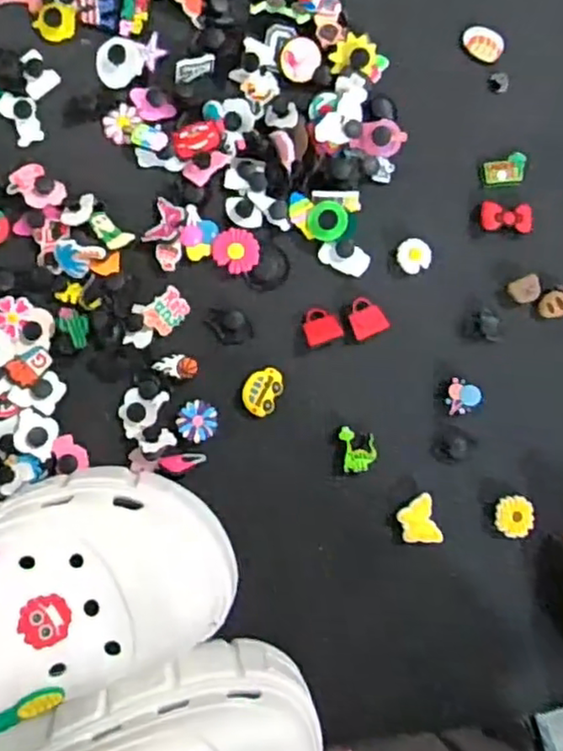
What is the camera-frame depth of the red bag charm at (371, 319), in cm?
40.2
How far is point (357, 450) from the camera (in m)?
0.397
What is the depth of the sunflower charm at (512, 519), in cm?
40.3
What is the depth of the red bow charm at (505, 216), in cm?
41.1
